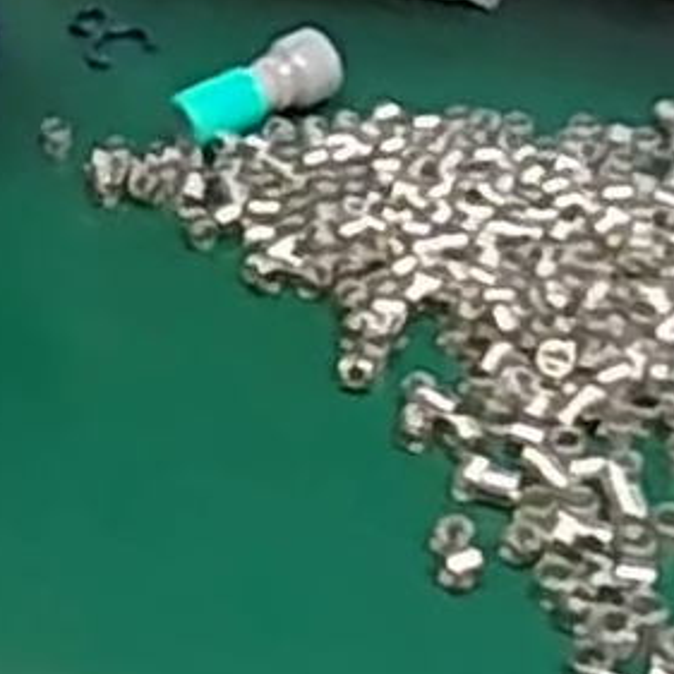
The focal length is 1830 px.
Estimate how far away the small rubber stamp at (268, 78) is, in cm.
62.8
